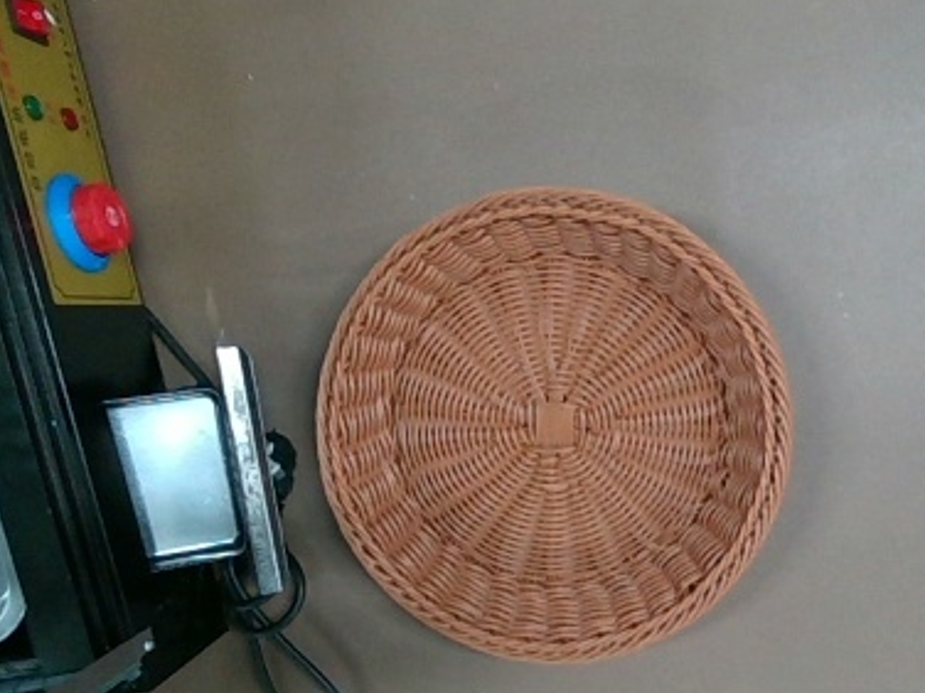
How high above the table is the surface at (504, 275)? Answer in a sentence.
The surface at (504, 275) is 1.7cm above the table.

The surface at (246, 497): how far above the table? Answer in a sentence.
The surface at (246, 497) is 8.0cm above the table.

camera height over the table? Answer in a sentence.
The camera is 63.2cm above the table.

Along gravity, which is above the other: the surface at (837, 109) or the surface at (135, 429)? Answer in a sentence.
Of the surface at (837, 109) and the surface at (135, 429), the surface at (135, 429) is higher.

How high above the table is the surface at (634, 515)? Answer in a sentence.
Measured up from the table, the surface at (634, 515) is at 1.5cm.

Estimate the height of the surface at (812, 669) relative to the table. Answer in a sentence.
Measured up from the table, the surface at (812, 669) is at 0.0cm.

